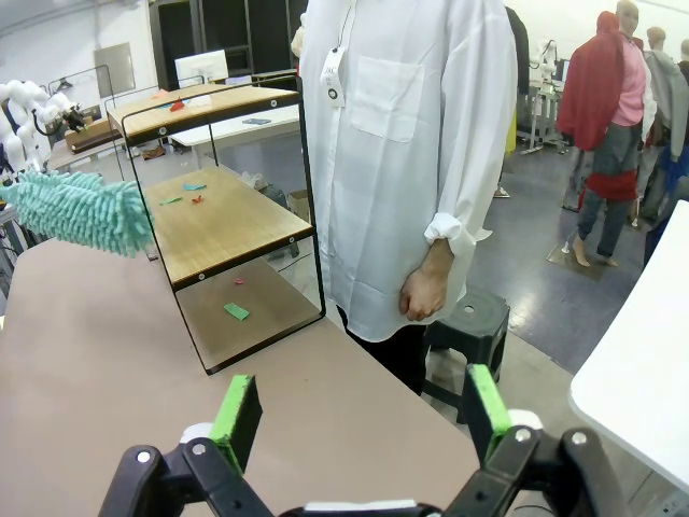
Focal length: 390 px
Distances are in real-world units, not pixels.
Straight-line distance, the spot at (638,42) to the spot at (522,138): 2.82 meters.
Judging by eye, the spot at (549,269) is 2.14 meters from the camera.
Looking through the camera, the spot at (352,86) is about 0.61 meters away.
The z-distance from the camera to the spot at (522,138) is 4.19 meters.
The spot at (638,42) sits 1.43 meters from the camera.
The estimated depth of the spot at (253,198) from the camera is 0.62 meters.
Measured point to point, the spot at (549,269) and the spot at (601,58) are 1.28 meters apart.
